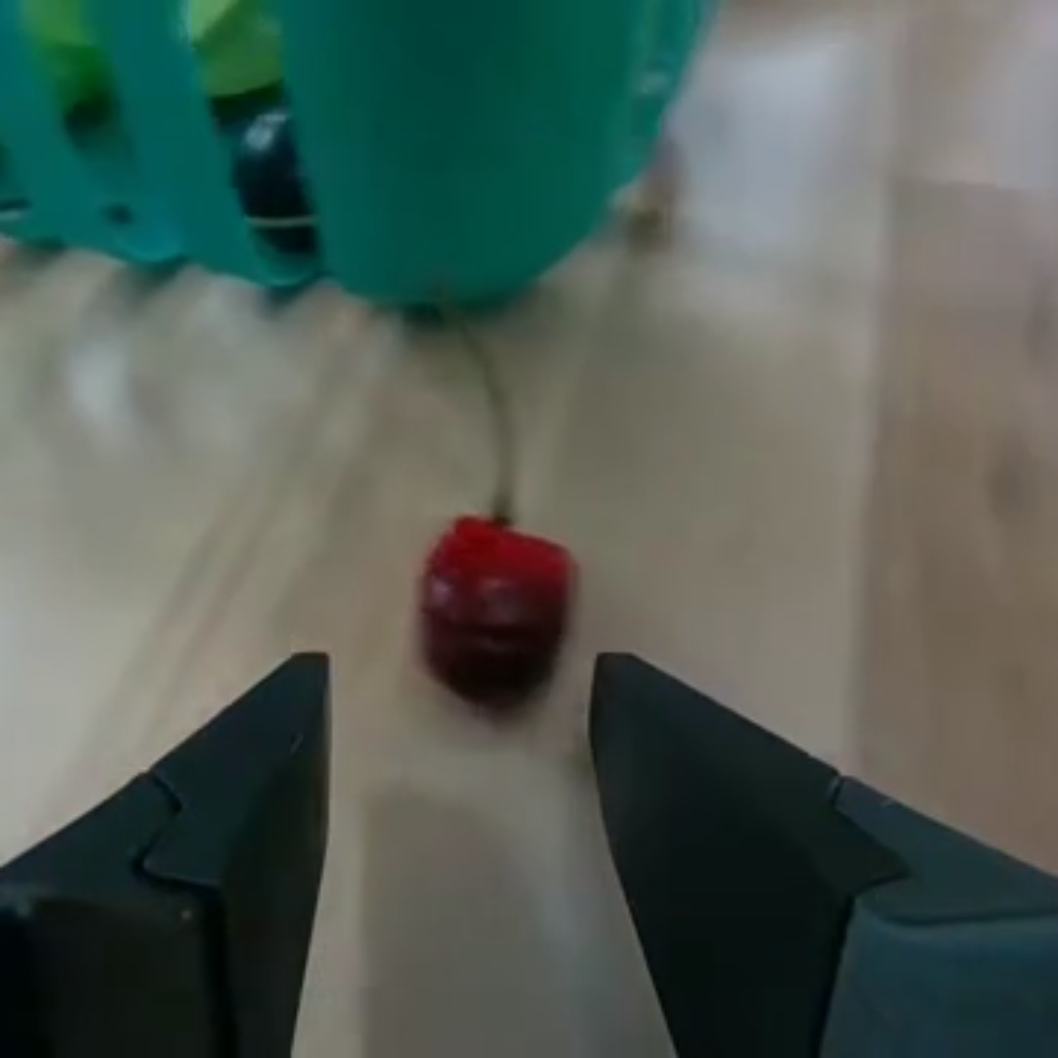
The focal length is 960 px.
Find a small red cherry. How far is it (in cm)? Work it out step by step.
Location: (498, 571)
Edge pixels: (462, 695), (516, 534)
Span in pixels = √((516 - 462)² + (695 - 534)²) = 170 px
Real span ≈ 2.1 cm
Distance from the camera = focal length × real span / span in pixels = 960 × 2.1 / 170 = 11.9 cm
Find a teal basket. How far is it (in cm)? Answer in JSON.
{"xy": [480, 104], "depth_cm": 12.4}
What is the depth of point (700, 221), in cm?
17.8
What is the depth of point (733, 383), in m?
0.150
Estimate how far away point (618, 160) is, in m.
0.148
